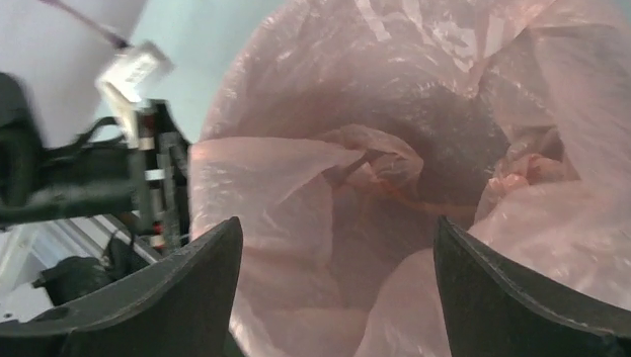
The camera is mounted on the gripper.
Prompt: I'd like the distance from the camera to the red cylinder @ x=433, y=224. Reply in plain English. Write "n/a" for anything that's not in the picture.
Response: n/a

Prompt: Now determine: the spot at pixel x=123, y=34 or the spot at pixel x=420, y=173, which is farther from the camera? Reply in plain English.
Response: Seen from the camera, of the spot at pixel x=123, y=34 and the spot at pixel x=420, y=173 the further one is the spot at pixel x=123, y=34.

